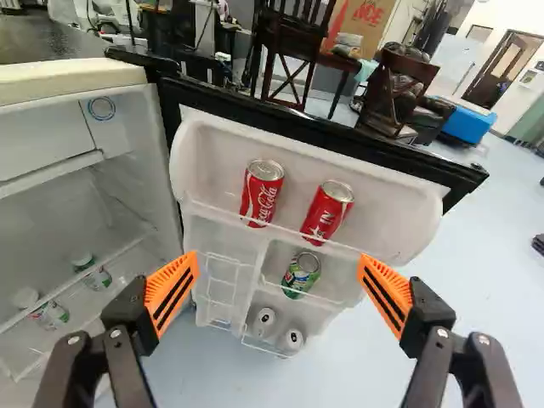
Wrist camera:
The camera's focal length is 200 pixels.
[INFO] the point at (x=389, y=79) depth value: 145.5 centimetres
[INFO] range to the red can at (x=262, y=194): 29.1 centimetres
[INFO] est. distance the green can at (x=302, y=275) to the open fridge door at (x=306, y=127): 27.8 centimetres
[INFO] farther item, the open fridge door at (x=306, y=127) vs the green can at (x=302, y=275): the green can
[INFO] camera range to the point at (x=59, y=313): 47.7 centimetres
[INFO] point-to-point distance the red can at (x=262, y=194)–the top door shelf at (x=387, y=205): 20.6 centimetres
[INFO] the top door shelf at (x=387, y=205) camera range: 33.3 centimetres
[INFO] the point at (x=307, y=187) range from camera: 33.7 centimetres
